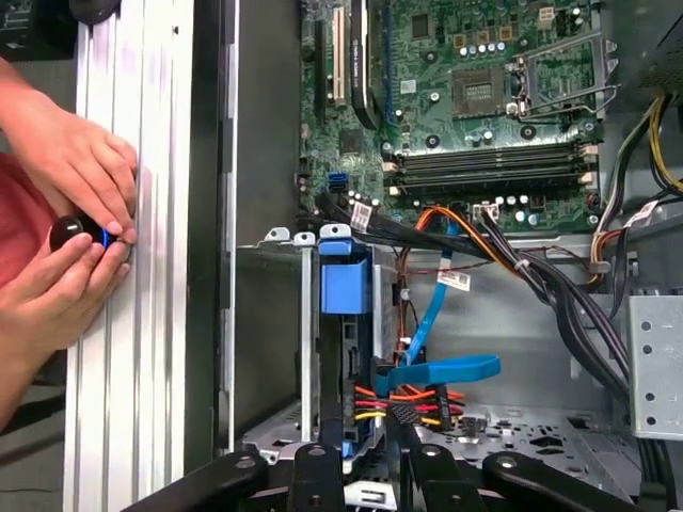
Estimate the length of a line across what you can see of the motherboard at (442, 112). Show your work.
Real size ≈ 24.8 cm
Endpoints: (302, 108), (598, 118)
Apparent size = sqrt((598 - 302)^2 + (118 - 108)^2) = 296 px
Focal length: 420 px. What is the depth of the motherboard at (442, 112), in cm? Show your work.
Depth = focal length * real size / apparent size = 420 * 24.8 / 296 = 35.2 cm
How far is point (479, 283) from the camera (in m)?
0.359
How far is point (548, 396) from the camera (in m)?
0.338
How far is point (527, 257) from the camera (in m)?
0.287
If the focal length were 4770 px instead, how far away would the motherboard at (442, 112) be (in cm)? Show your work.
Depth = focal length * real size / apparent size = 4770 * 24.8 / 296 = 399.6 cm
